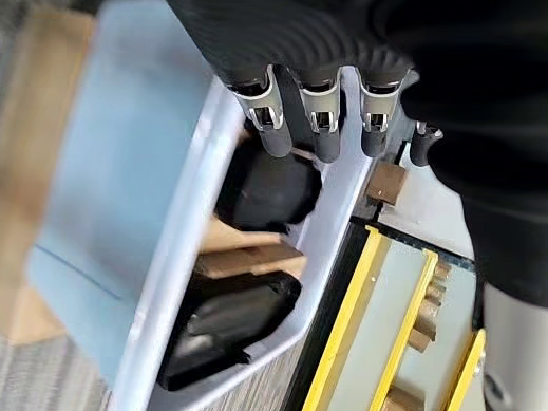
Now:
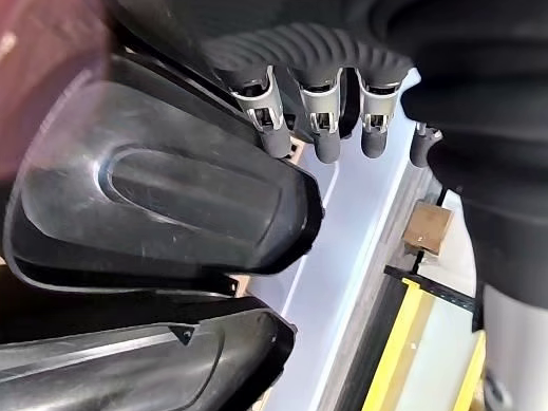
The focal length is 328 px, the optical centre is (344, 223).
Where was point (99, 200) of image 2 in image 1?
hidden
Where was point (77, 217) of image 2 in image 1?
hidden
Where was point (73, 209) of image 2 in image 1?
hidden
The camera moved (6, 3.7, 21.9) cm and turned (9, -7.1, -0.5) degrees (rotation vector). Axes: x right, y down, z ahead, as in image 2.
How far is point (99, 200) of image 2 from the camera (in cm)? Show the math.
In image 1: hidden, so can't triangulate
Depth by eye ≈ 27.0 cm
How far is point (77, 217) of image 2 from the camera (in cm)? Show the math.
In image 1: hidden, so can't triangulate
Depth by eye ≈ 26.0 cm
